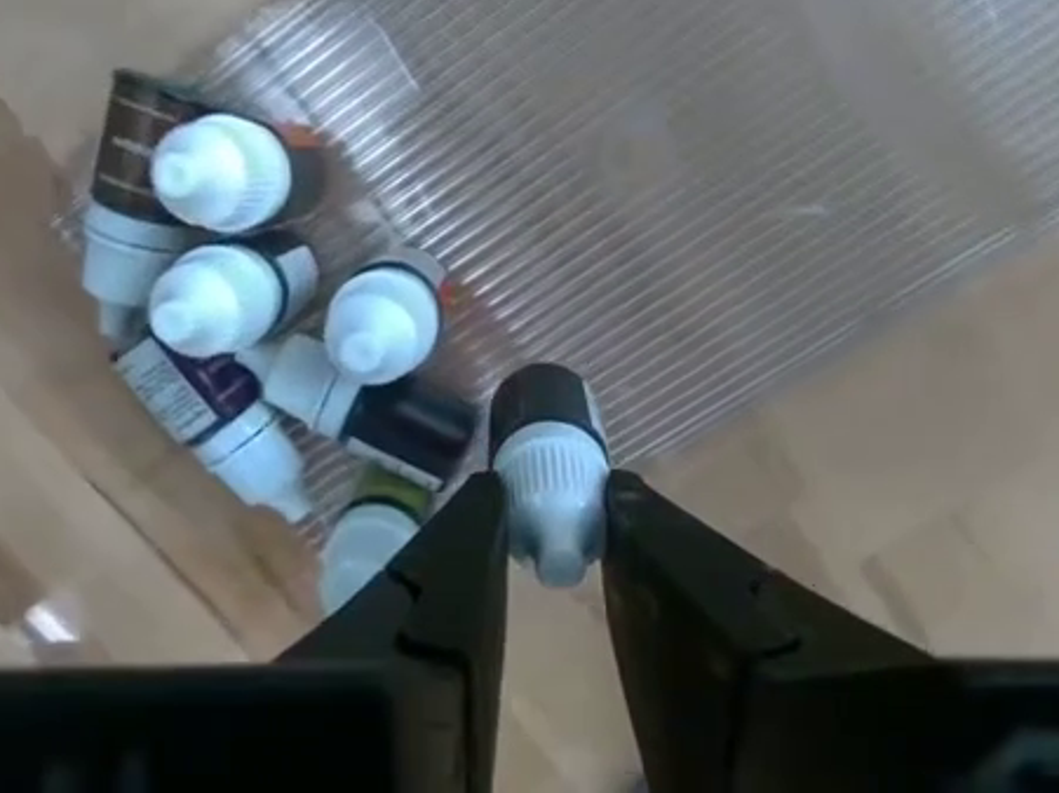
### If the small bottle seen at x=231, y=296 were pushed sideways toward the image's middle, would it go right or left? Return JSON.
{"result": "right"}

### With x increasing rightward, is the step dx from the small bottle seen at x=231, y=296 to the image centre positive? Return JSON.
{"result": "yes"}

